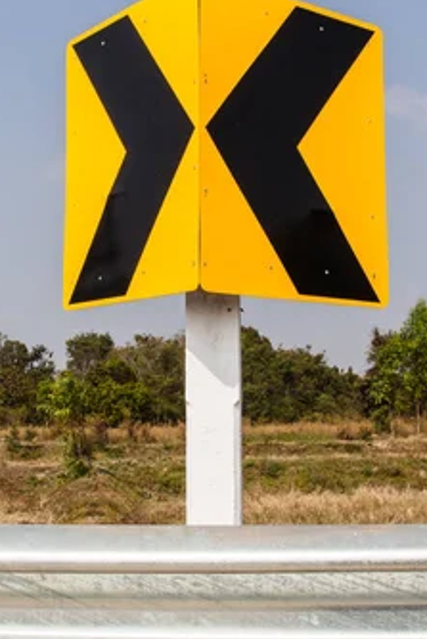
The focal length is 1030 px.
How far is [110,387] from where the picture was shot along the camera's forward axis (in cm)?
3519

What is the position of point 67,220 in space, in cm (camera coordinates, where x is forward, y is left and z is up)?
(303, 43, 29)

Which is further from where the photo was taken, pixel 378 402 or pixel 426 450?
pixel 378 402

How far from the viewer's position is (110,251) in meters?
2.85

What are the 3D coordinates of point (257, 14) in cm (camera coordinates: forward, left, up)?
(281, -12, 84)

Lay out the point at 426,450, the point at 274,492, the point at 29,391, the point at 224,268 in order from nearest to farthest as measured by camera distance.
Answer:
the point at 224,268, the point at 274,492, the point at 426,450, the point at 29,391

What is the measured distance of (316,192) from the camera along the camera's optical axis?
2795 mm

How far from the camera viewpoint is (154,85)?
2785mm

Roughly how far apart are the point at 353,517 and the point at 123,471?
970cm

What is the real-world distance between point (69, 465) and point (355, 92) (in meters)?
17.2

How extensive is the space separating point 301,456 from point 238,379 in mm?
26209

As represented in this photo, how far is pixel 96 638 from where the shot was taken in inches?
69.3

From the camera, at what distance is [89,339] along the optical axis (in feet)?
207

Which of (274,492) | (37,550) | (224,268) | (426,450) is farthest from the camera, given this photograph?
(426,450)

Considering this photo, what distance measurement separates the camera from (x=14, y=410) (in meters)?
43.1

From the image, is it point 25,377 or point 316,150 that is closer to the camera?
point 316,150

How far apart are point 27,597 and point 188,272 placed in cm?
101

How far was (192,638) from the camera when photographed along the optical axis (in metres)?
1.74

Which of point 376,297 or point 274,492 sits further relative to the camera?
point 274,492

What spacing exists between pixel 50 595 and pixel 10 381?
1751 inches

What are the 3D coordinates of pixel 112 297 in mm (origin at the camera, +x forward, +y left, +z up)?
(2789, 277, 60)

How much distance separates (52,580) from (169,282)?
1026 millimetres

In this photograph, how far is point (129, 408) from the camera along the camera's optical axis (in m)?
36.3
